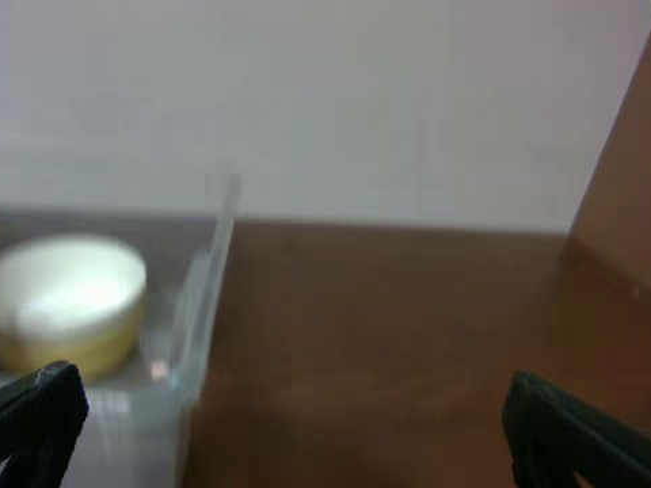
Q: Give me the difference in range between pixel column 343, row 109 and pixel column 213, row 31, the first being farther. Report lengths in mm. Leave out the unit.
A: 77
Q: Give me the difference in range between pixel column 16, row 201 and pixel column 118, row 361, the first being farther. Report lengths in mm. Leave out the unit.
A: 207
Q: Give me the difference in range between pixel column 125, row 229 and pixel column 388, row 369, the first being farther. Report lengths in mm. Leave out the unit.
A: 143
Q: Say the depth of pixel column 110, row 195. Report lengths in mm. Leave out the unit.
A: 560
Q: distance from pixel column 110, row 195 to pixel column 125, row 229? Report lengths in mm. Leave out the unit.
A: 57
